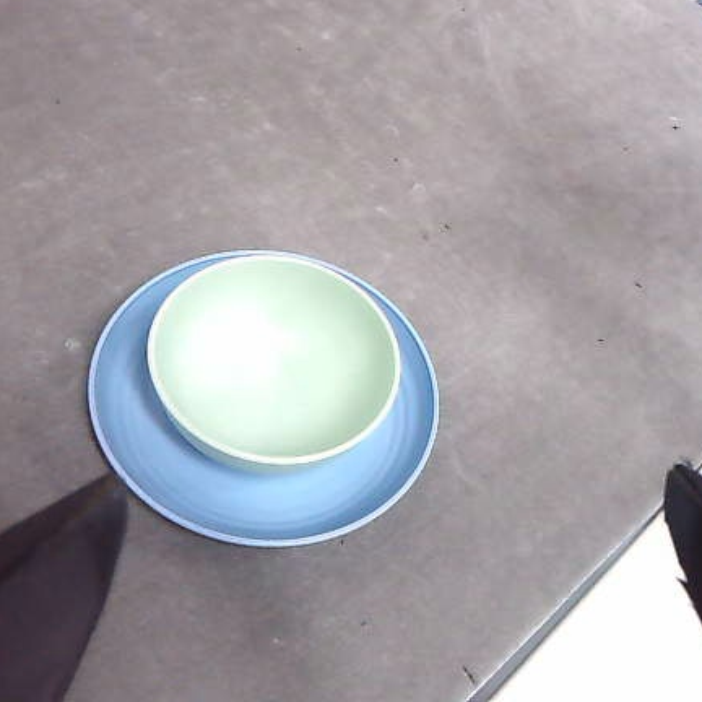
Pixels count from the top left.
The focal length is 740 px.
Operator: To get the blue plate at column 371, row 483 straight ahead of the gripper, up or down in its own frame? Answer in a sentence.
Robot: To aim directly at the blue plate at column 371, row 483, the end effector must shift, in its own frame, down.
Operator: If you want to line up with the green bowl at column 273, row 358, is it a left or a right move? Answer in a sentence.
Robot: In this image, the green bowl at column 273, row 358 sits on the gripper's left.
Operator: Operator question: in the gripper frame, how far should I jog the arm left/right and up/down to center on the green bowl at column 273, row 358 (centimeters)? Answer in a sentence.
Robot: To center the green bowl at column 273, row 358 on the tool axis, the gripper moves 7.8 cm to the left and 11.4 cm down.
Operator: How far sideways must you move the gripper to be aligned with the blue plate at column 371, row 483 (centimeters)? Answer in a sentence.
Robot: In the left-right direction, the blue plate at column 371, row 483 is displaced from the claw by 1.7 cm to the left.
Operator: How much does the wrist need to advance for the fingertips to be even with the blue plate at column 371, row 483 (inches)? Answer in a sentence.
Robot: Along the tool axis, the blue plate at column 371, row 483 sits beyond the tool tip by 10.0 in.
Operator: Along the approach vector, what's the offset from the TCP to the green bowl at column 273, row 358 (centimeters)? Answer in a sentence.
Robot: The forward offset of the green bowl at column 273, row 358 from the gripper's fingertips along the tool axis is 31.0 cm.
